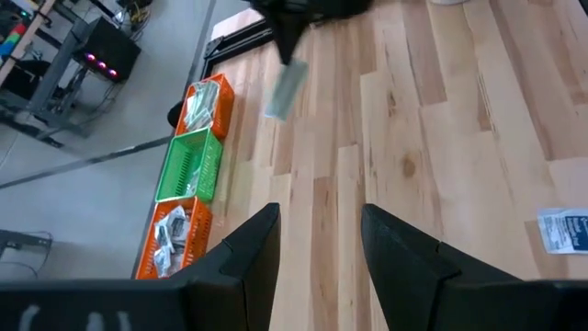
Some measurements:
- gripper translation to the small white packet at (x=562, y=222): right: 278 millimetres, down: 108 millimetres, forward: 184 millimetres
